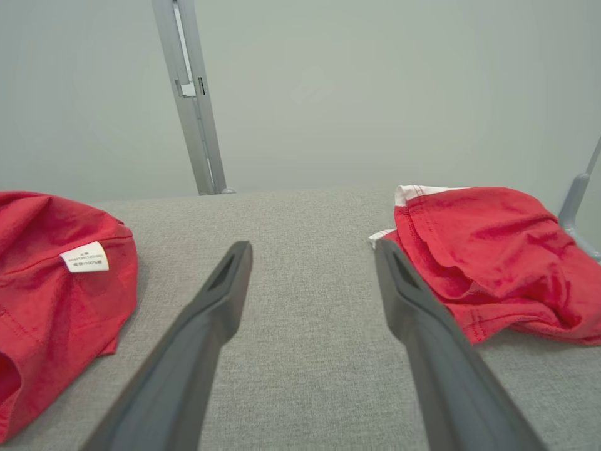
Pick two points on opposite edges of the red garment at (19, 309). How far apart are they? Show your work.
Physical size ≈ 15.9 cm
Edges: (19, 191), (19, 430)
Size in the image = 430 - 191 = 239 px
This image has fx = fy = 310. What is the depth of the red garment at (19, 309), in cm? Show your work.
Distance from the camera = focal length × physical size / size in the image = 310 × 15.9 / 239 = 20.6 cm
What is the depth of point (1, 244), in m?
0.196
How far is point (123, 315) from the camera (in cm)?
23.9
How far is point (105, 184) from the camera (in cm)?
75.9
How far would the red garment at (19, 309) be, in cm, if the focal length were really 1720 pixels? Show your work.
Distance from the camera = focal length × physical size / size in the image = 1720 × 15.9 / 239 = 114.4 cm
